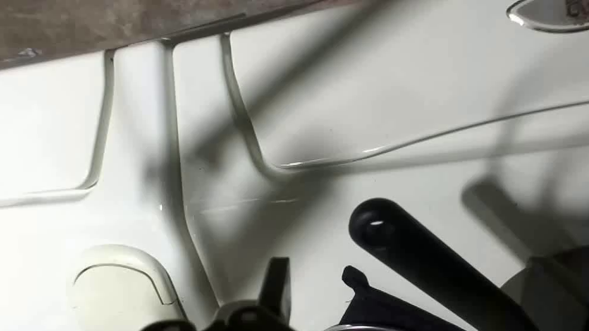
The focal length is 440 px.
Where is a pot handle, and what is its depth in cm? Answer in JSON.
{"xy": [436, 272], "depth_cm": 22.4}
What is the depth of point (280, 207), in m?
0.38
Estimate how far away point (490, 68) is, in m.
0.31
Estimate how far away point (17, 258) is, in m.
0.48
